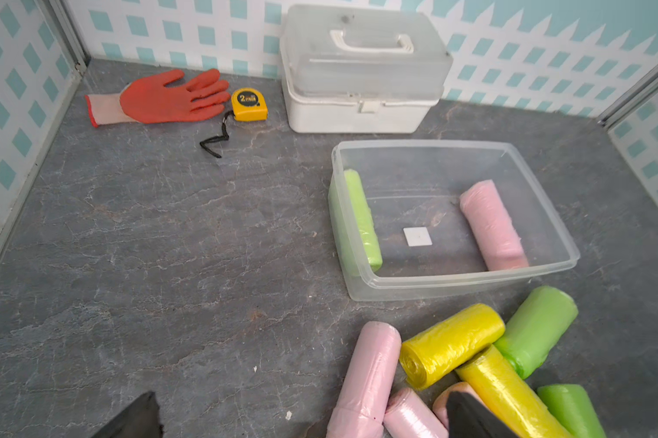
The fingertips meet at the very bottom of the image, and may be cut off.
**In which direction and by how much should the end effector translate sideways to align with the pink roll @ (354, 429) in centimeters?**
5.3 cm to the right

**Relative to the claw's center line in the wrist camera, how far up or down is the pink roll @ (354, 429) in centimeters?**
18.3 cm down

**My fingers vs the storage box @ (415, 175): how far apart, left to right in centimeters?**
18.3 cm to the right

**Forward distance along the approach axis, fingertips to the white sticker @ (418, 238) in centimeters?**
34.5 cm

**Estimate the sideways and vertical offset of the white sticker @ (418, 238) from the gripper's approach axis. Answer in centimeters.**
18.4 cm to the right, then 10.3 cm down

